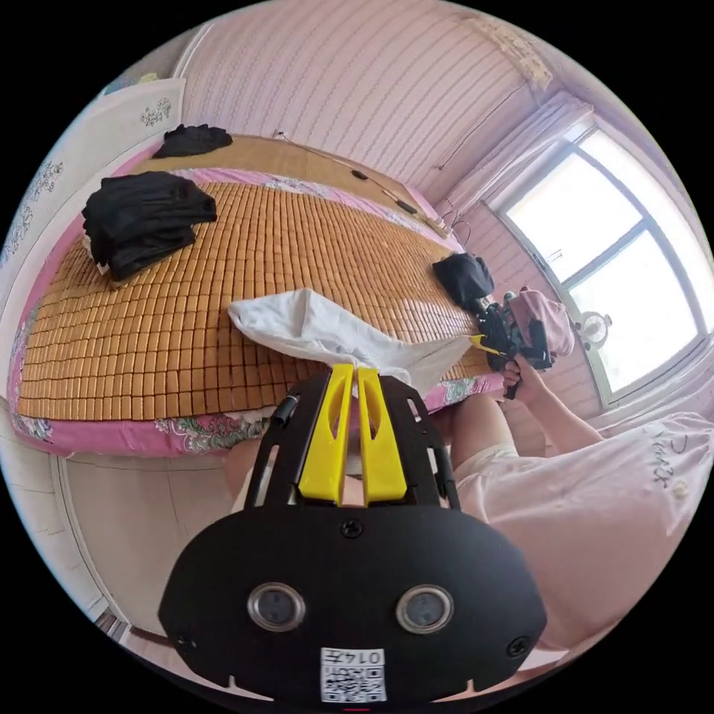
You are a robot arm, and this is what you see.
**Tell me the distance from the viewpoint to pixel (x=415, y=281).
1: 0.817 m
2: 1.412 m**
1

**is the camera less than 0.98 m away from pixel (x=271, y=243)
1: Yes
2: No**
1

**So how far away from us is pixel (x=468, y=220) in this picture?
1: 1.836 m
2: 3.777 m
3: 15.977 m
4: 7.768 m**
1

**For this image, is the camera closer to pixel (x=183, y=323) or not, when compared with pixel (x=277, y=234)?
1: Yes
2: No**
1

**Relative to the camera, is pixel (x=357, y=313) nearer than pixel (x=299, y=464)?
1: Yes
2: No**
2

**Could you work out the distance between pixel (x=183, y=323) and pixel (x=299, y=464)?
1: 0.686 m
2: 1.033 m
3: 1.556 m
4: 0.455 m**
4

